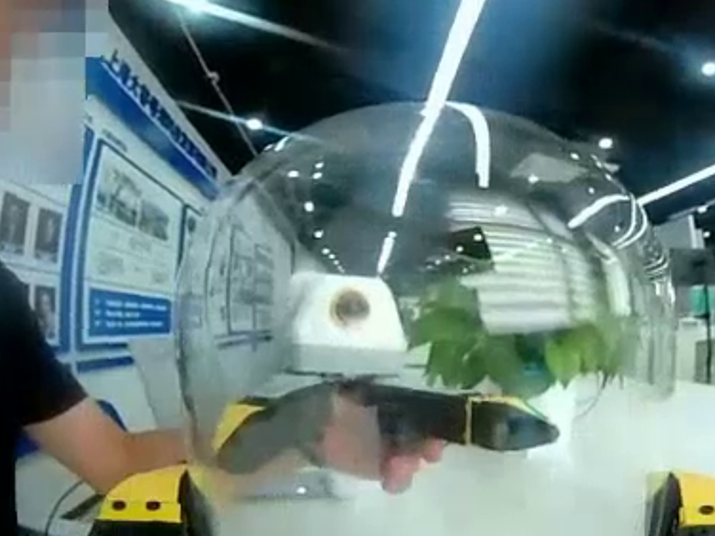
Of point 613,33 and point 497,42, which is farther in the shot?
point 497,42

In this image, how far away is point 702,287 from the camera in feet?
8.191

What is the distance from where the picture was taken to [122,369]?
6.749 feet

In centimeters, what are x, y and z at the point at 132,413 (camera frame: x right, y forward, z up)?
(-142.3, 208.5, -85.7)

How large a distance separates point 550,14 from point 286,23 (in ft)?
5.733

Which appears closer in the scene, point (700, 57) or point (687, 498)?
point (687, 498)

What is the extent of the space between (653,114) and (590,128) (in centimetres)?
62.0

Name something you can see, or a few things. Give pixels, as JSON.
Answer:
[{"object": "clear dome cover", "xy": [413, 363]}]

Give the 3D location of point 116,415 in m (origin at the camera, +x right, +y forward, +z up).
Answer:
(-1.397, 1.875, -0.795)

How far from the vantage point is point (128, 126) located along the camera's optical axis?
2.068m

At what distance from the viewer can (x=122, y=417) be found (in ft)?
6.443

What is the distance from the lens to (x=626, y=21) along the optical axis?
5.980ft

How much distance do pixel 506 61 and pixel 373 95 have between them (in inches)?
43.95

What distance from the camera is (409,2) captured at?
209.7 centimetres

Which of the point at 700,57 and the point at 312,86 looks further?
the point at 312,86

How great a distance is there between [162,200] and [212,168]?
1.088m

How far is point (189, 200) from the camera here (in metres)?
3.134

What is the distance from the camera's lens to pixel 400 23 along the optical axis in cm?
229.2
